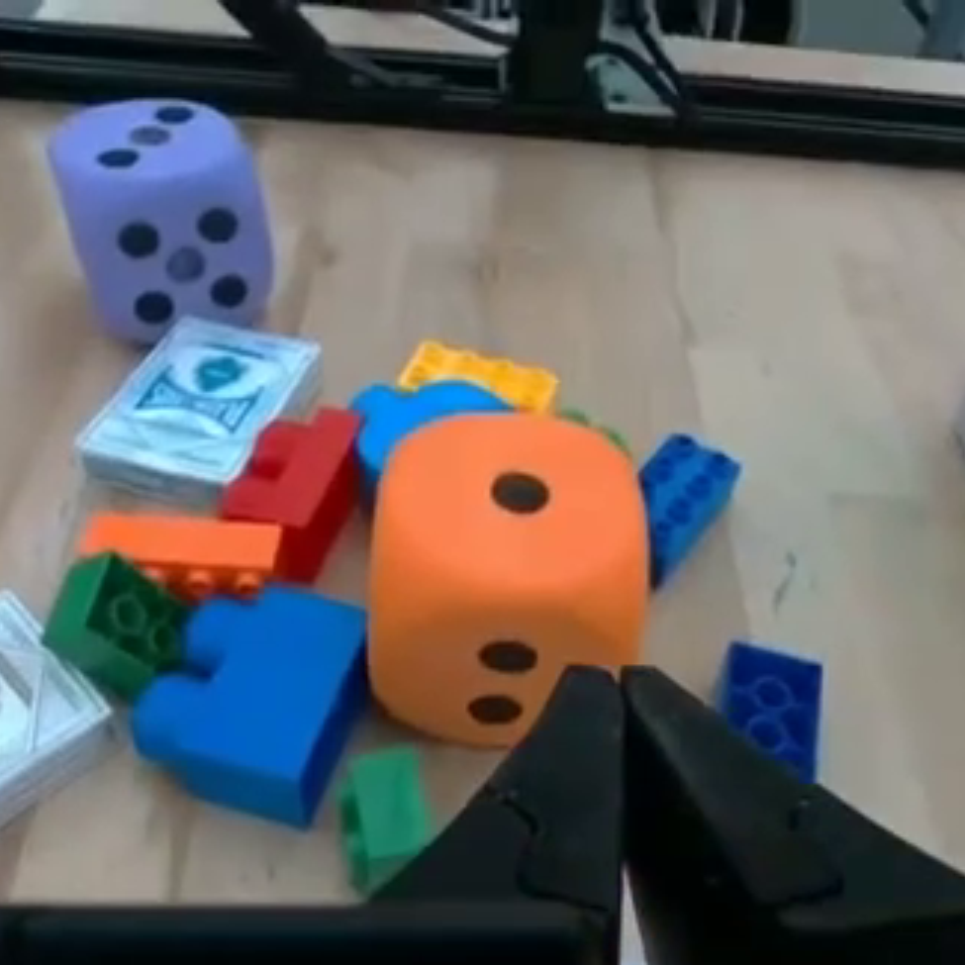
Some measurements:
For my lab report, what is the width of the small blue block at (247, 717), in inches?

About 2.3 inches, judging by the image.

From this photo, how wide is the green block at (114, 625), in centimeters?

About 4.1 centimeters.

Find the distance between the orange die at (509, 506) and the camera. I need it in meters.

The camera is 0.283 meters from the orange die at (509, 506).

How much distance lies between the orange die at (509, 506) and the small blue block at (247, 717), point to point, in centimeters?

They're about 9.8 centimeters apart.

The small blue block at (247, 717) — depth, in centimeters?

It's roughly 28.1 centimeters from the lens.

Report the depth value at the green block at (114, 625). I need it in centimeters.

Looks like 29.4 centimeters.

